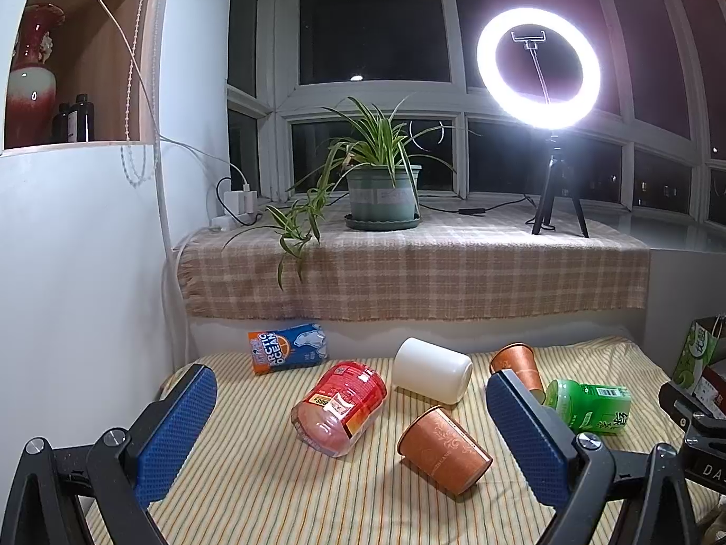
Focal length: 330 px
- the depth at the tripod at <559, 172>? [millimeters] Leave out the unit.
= 500
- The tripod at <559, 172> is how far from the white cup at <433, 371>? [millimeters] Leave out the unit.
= 443
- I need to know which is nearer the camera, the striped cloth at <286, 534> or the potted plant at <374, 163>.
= striped cloth
